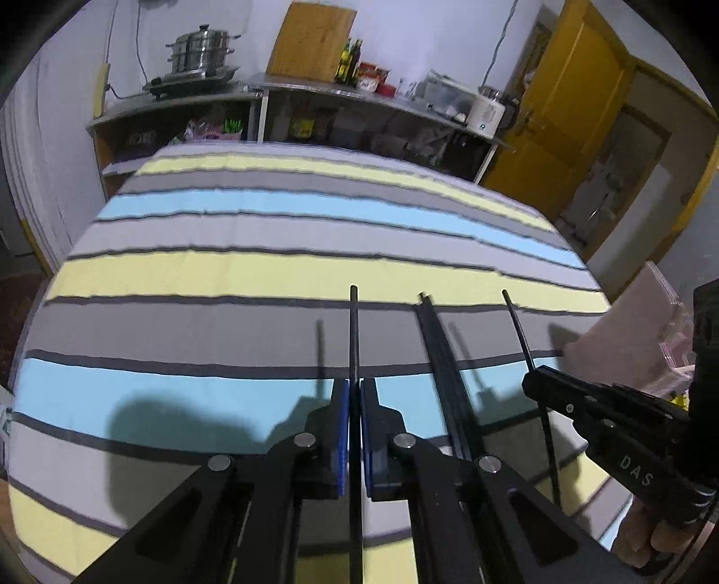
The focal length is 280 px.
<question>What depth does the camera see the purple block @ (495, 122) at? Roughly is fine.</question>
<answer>not visible</answer>
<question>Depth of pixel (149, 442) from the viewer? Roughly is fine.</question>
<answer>11cm</answer>
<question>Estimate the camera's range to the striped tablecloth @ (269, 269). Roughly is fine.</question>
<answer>20cm</answer>
